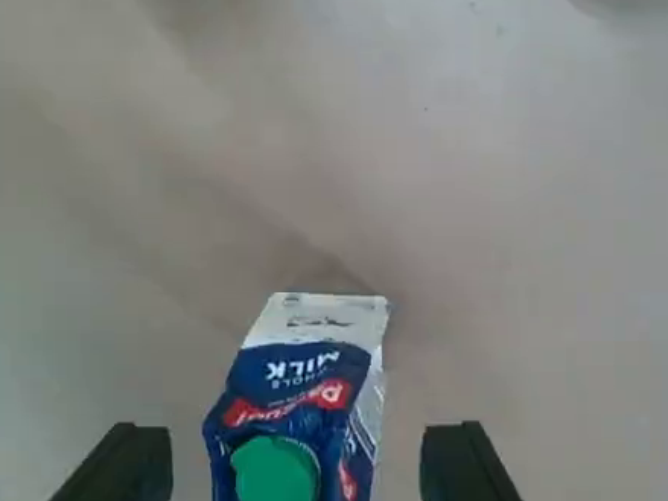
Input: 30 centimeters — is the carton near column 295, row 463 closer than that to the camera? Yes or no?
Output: Yes.
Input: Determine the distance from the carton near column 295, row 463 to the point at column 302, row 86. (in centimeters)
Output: 23.5
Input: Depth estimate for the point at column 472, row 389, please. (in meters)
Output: 0.412
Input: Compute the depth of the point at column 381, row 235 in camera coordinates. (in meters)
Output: 0.389
